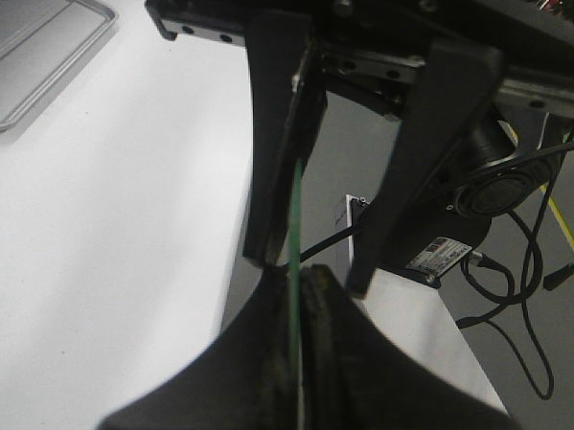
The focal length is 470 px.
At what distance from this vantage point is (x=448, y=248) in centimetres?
43.2

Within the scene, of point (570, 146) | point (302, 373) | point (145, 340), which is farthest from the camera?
point (570, 146)

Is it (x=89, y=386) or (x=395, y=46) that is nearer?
(x=395, y=46)

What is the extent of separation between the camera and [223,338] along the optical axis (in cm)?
8.8

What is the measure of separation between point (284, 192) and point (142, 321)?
7.87 inches

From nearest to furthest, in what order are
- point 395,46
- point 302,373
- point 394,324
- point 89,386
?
point 302,373, point 395,46, point 89,386, point 394,324

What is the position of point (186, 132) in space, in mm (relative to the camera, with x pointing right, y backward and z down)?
(-94, -438, -77)

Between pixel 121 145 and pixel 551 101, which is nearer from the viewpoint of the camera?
pixel 551 101

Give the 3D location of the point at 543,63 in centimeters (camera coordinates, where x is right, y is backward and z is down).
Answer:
(7.6, -13.8, -4.5)

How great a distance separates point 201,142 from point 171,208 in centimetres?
9.5

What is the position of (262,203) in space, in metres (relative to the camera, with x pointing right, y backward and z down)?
(-0.007, -0.132, -0.003)

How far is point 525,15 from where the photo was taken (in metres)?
0.130

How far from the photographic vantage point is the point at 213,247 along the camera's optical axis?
14.31 inches

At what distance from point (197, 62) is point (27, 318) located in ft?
1.140

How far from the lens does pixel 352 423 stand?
0.219ft

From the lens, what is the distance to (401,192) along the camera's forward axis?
0.128 metres

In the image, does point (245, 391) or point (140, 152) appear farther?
point (140, 152)

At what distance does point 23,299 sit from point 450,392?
271mm

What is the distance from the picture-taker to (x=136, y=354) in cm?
28.5

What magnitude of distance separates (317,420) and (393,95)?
125mm

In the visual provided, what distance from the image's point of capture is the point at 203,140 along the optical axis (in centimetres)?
44.2

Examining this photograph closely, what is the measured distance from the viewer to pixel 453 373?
41.1 centimetres
